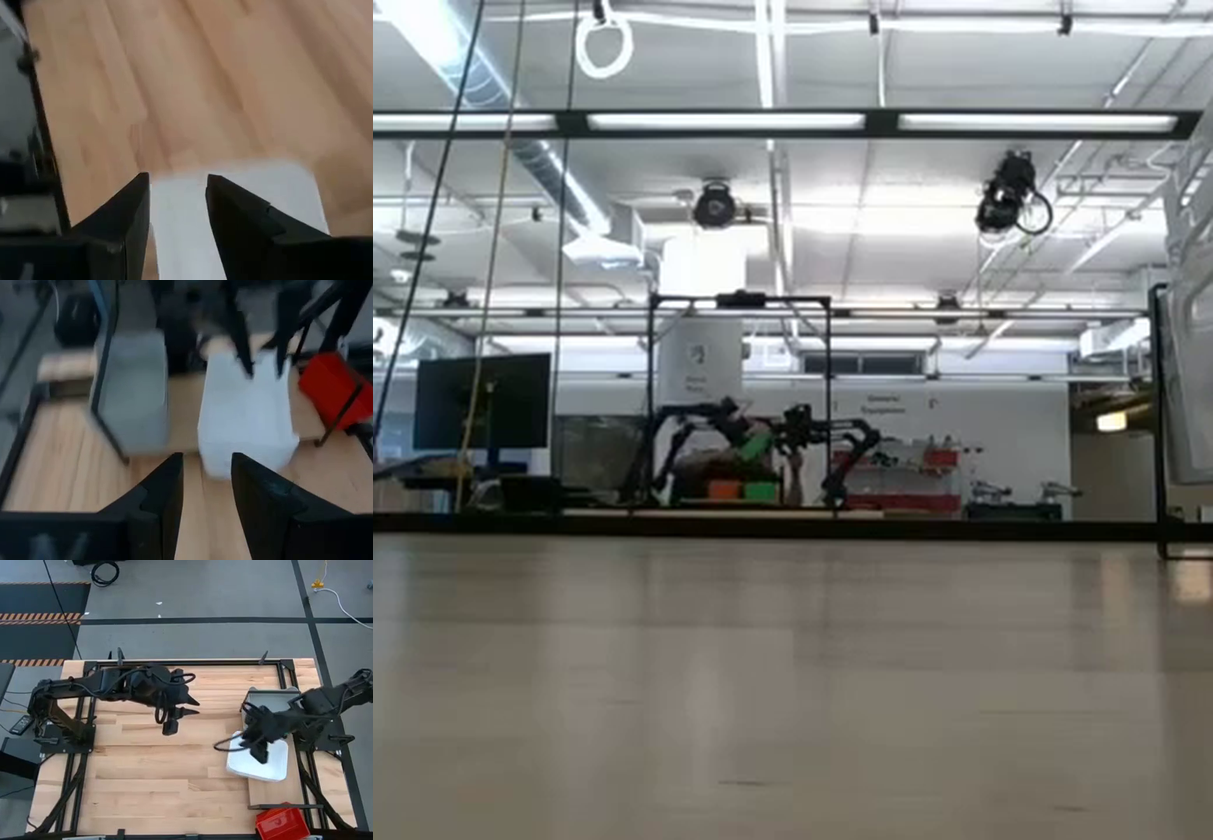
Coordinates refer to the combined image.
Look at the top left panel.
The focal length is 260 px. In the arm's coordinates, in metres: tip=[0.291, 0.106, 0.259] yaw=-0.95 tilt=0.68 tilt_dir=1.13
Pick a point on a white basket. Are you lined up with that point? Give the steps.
White basket: at (181, 222)
Spot straight below the gripper: (236, 191)
Gap right in the image ≈ -0.075 m
Gap up in the image ≈ -0.043 m
Image right, in the arm's axes = (cos(yaw), sin(yaw)) = (cos(-0.95), sin(-0.95)) = (0.582, -0.813)
Image up, in the arm's axes = (-sin(yaw), cos(yaw)) = (0.813, 0.582)
Move = gap right * image right + gap up * image up = -0.075 * (0.582, -0.813) + (-0.043) * (0.813, 0.582) = (-0.079, 0.036) m
New position = tip + move = (0.291, 0.106) + (-0.079, 0.036) = (0.212, 0.142) m
Distance to move = sqrt((-0.079)^2 + 0.036^2) = 0.087 m
Lined up (within 0.02 m)? 0.087 >= 0.02, so no
